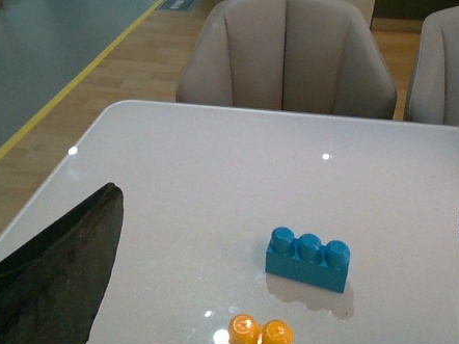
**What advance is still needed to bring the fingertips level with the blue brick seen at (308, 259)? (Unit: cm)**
24.1 centimetres forward.

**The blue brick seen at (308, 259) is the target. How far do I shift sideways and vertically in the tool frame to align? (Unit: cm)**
Aligning the claw with the blue brick seen at (308, 259) in the gripper's frame takes 5.5 centimetres to the right and 30.2 centimetres down.

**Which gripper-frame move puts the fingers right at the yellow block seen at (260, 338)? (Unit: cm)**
That's 0.1 centimetres to the left, 30.1 centimetres down and 14.9 centimetres forward.

